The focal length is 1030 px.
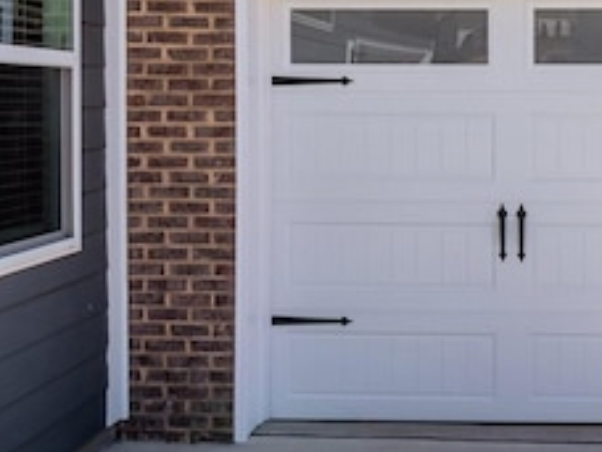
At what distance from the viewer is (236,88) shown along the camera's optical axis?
4.67 meters

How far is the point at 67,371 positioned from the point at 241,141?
1.19m

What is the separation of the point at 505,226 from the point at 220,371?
1.44 meters

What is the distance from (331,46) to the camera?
4796mm

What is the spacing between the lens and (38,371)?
4211 millimetres

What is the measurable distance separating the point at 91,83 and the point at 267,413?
173 cm

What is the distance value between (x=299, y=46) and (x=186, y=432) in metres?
1.82

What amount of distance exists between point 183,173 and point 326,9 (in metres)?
0.99

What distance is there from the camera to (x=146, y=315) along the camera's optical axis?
4.84 m

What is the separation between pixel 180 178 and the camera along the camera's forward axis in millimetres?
4747

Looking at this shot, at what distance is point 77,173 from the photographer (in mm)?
4434

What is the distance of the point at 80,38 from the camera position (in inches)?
173

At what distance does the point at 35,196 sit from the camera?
13.8ft

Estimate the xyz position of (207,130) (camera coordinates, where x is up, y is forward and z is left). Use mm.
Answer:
(426, 4703, 400)

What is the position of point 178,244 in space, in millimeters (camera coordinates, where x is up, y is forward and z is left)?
(-76, 4784, 526)

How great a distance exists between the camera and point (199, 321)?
480 cm

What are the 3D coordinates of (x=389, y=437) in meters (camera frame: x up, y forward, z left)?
(-0.96, 4.76, -0.41)

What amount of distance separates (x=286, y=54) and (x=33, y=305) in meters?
1.58
